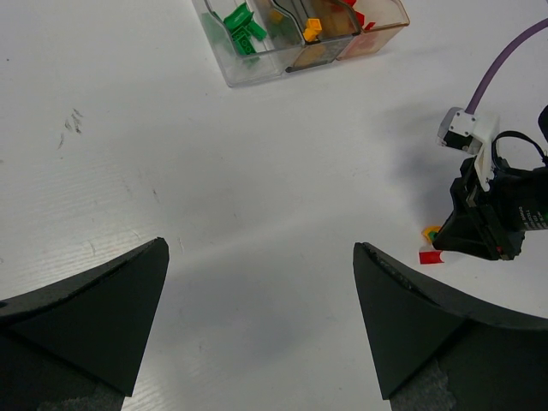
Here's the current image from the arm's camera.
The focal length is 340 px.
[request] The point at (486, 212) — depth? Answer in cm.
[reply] About 32.4 cm
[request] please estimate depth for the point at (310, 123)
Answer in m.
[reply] About 0.419 m
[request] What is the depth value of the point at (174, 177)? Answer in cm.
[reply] About 35.3 cm
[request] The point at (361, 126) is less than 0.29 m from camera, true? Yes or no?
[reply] No
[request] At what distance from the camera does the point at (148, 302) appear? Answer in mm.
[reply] About 129 mm
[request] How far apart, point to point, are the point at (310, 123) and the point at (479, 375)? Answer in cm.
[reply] About 38.3 cm
